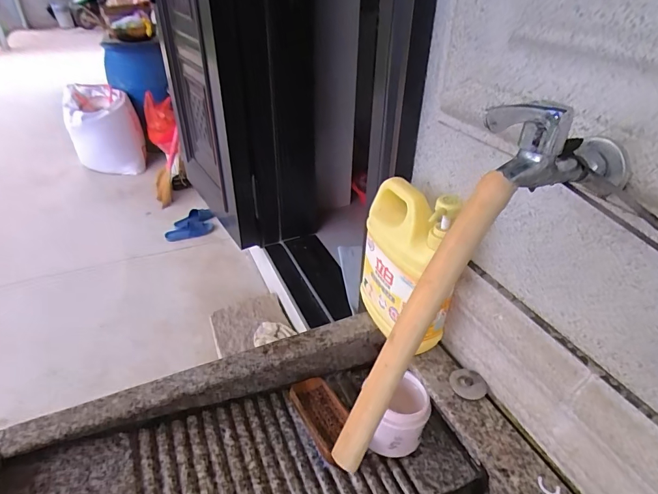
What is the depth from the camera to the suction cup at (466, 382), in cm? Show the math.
Opposite edges: (449, 384), (487, 384)
Actual size across the view ≈ 4.9 cm
Size in the image = 487 - 449 = 38 px
Focal length ≈ 410 px
Depth = focal length · actual size / size in the image = 410 · 4.9 / 38 = 52.9 cm
